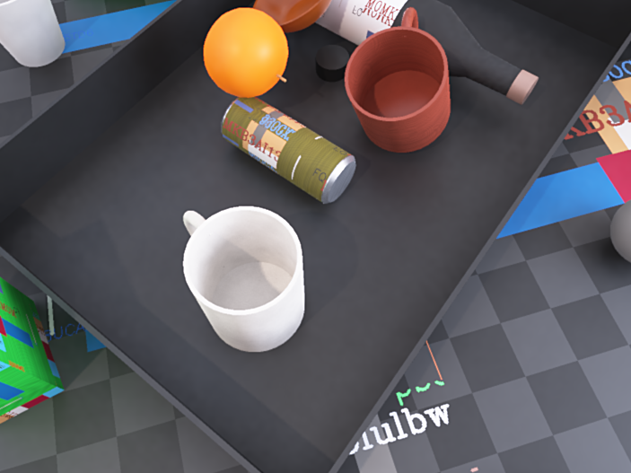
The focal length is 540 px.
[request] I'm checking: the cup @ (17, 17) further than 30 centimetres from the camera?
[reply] yep
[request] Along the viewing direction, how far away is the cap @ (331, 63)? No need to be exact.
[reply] approx. 59 centimetres
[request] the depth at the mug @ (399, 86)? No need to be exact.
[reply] approx. 56 centimetres
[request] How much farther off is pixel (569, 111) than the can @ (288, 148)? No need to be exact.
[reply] approx. 8 centimetres
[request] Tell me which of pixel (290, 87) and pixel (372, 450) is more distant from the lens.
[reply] pixel (290, 87)
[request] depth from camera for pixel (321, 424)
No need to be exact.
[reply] approx. 44 centimetres
